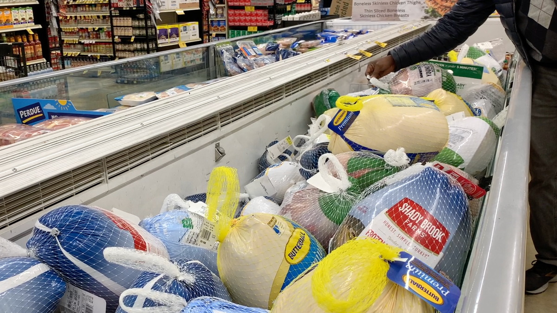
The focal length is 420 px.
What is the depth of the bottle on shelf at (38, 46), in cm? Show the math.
Edge pixels: (36, 33), (39, 59)
True size ≈ 36.8 cm
Apparent size = sqrt((39 - 36)^2 + (59 - 33)^2) = 26 px
Depth = focal length * true size / apparent size = 420 * 36.8 / 26 = 594.5 cm
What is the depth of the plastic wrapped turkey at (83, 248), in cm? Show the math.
Edge pixels: (43, 214), (133, 282)
True size ≈ 24.4 cm
Apparent size = sqrt((133 - 43)^2 + (282 - 214)^2) = 113 px
Depth = focal length * true size / apparent size = 420 * 24.4 / 113 = 90.7 cm
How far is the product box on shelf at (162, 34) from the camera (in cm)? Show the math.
Edge pixels: (161, 24), (163, 43)
True size ≈ 30.5 cm
Apparent size = sqrt((163 - 161)^2 + (43 - 24)^2) = 19 px
Depth = focal length * true size / apparent size = 420 * 30.5 / 19 = 674.2 cm
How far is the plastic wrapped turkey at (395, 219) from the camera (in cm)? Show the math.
Edge pixels: (333, 236), (463, 271)
True size ≈ 32.5 cm
Apparent size = sqrt((463 - 333)^2 + (271 - 236)^2) = 135 px
Depth = focal length * true size / apparent size = 420 * 32.5 / 135 = 101.1 cm
